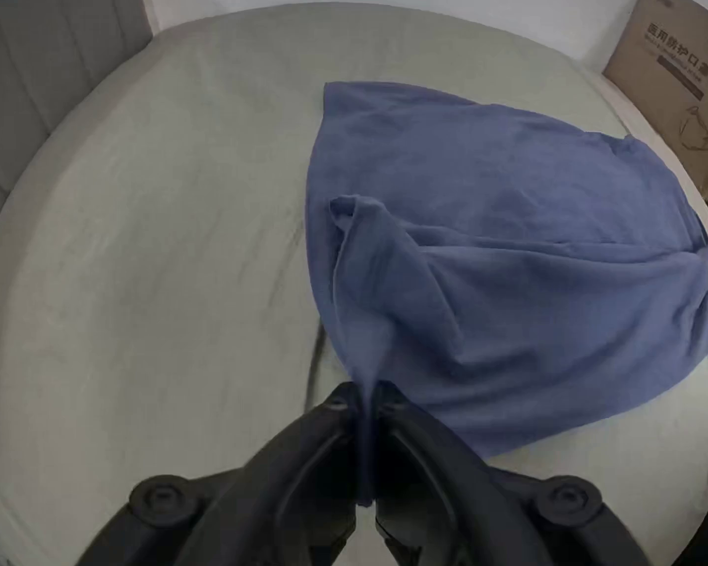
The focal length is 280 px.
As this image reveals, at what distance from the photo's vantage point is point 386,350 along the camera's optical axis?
0.15 meters

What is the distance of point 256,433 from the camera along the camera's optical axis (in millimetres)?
130

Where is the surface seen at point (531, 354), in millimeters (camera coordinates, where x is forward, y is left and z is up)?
(154, -112, -48)

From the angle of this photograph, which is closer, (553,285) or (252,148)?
(553,285)

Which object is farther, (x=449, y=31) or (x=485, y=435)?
(x=449, y=31)

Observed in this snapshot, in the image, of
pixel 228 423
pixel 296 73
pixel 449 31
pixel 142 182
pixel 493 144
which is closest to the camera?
pixel 228 423

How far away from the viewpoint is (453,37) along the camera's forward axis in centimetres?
39.1

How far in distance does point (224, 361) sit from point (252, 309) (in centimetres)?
3.4

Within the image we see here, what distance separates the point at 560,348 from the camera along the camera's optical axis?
0.510ft

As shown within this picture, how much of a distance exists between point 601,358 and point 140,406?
0.31m

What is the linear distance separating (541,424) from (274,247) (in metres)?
0.21

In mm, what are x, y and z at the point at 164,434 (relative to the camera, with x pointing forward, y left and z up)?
(124, 108, -88)

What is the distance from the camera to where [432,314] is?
15.2 cm

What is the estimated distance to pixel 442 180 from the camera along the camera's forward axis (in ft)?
0.68

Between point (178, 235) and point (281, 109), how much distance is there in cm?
16.1

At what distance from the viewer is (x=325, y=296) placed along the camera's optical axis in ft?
0.53

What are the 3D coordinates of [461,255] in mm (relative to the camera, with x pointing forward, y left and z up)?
(170, -68, 17)

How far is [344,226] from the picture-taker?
0.17 m

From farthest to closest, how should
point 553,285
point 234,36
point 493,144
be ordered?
point 234,36
point 493,144
point 553,285

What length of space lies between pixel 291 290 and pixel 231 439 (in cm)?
9.2

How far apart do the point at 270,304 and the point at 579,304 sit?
0.21 m

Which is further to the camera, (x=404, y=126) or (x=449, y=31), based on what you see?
(x=449, y=31)

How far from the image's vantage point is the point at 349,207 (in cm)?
18.1
